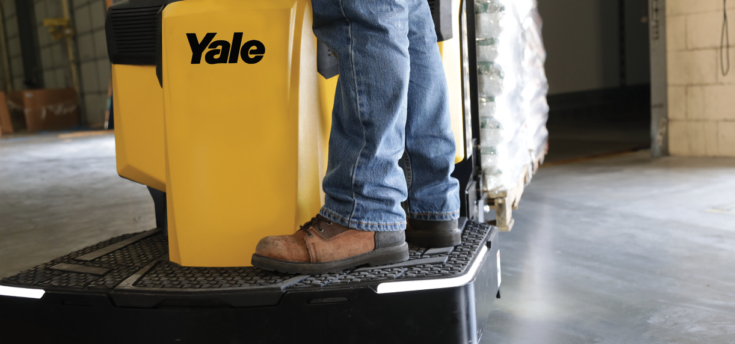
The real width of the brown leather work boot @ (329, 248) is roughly 11 centimeters.
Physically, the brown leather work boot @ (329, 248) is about 32 centimeters in length.
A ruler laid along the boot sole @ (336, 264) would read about 31 centimeters.
